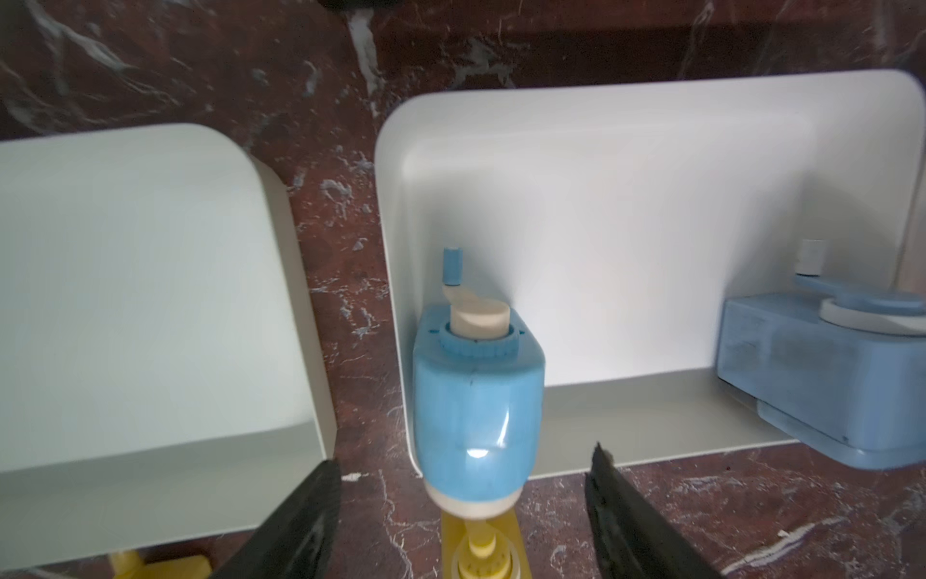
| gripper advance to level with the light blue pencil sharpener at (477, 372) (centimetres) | 3.2 |
